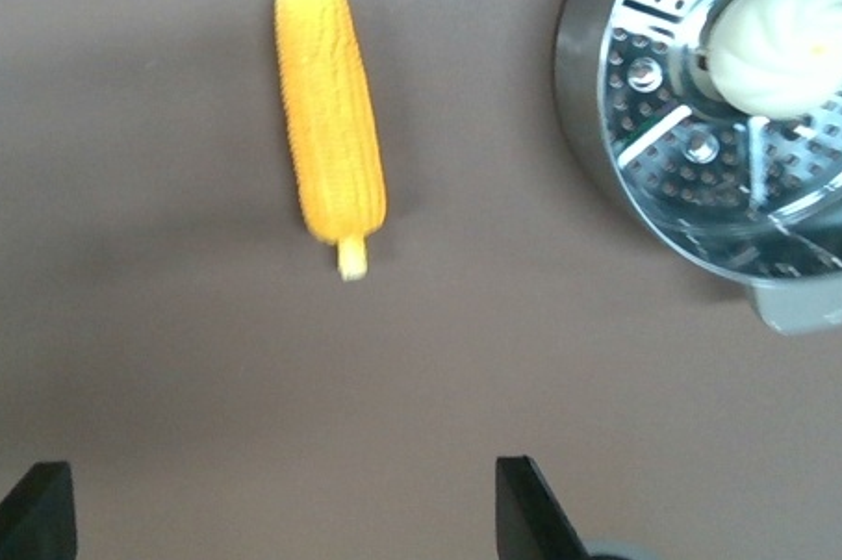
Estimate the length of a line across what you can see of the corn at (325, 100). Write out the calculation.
True size ≈ 4.8 cm
Endpoints: (285, 107), (367, 93)
Size in pixels = √((367 - 285)² + (107 - 93)²) = 83 px
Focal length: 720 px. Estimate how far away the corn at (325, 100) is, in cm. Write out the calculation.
Distance = focal length × true size / size in pixels = 720 × 4.8 / 83 = 41.6 cm
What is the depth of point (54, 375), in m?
0.498
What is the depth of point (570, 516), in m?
0.531
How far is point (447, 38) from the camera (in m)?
0.429
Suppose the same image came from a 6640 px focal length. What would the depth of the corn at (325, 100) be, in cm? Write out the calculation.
Distance = focal length × true size / size in pixels = 6640 × 4.8 / 83 = 384.0 cm
